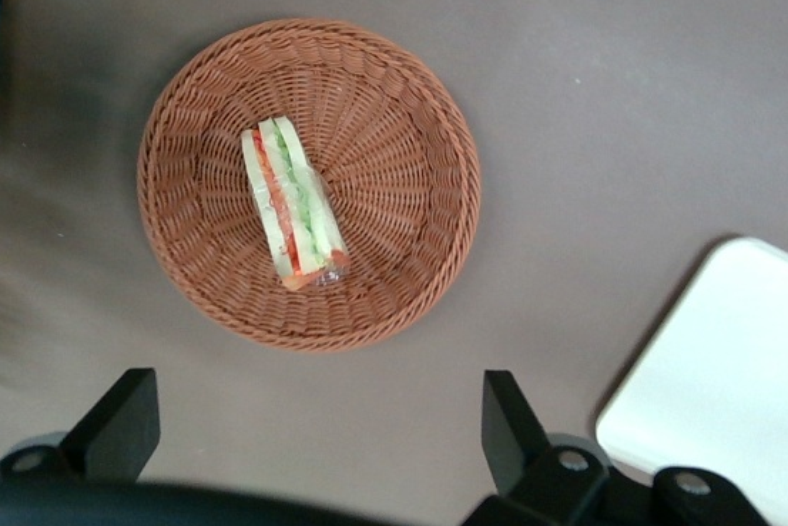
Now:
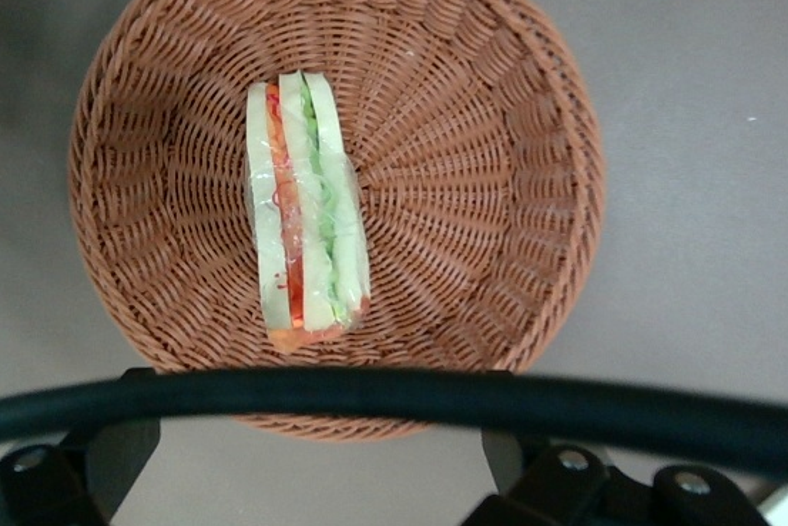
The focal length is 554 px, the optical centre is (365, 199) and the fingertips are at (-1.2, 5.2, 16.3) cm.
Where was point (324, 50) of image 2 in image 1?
[283, 99]
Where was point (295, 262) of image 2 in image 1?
[289, 237]
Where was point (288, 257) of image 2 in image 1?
[285, 235]
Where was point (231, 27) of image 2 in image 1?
[221, 97]
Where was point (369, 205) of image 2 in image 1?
[335, 192]
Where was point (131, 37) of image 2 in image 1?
[162, 121]
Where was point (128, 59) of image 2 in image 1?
[163, 134]
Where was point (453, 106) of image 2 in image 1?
[375, 117]
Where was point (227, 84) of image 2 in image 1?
[226, 134]
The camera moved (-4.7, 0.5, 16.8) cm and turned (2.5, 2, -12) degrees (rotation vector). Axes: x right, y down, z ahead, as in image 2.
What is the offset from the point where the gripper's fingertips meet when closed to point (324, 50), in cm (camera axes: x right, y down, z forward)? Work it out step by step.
Match in image 1: (283, 99)
Lens distortion: small
With the camera's turn undone = (283, 99) rotated by (-2.5, -2, 12) degrees = (284, 106)
Shift in y = 106 - 50 = 56 px
Pixels from centre = 106 - 199 = -93 px
Depth = (focal length · move down - pixels from centre · move ahead) / shift = (554 · 0.5 - (-93) · 16.8) / 56 = (277 - (-1562.4)) / 56 = 1839.4 / 56 = 32.8 cm
Right of the camera = (x - centre x) · depth / focal length = (324 - 365) · 32.8 / 554 = -2.4 cm
Down from the camera = (y - centre y) · depth / focal length = (50 - 199) · 32.8 / 554 = -8.8 cm
Offset = (right, down, depth) - fingertips = (-2.4, -8.8, 32.8) - (-1.2, 5.2, 16.3) = (-1.2, -14.0, 16.5) cm
Between the fingers? no
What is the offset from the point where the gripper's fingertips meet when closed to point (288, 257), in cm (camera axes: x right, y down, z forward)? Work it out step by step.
Match in image 1: (285, 235)
Lens distortion: small
With the camera's turn undone = (285, 235) rotated by (-2.5, -2, 12) degrees = (257, 240)
Shift in x = 257 - 288 = -31 px
Pixels from centre = 257 - 365 = -108 px
Depth = (focal length · move right - pixels from centre · move ahead) / shift = (554 · (-4.7) - (-108) · 16.8) / (-31) = (-2603.8 - (-1814.4)) / (-31) = -789.4 / (-31) = 25.5 cm
Right of the camera = (x - centre x) · depth / focal length = (288 - 365) · 25.5 / 554 = -3.5 cm
Down from the camera = (y - centre y) · depth / focal length = (257 - 199) · 25.5 / 554 = 2.7 cm
Offset = (right, down, depth) - fingertips = (-3.5, 2.7, 25.5) - (-1.2, 5.2, 16.3) = (-2.3, -2.5, 9.2) cm
Between the fingers? no
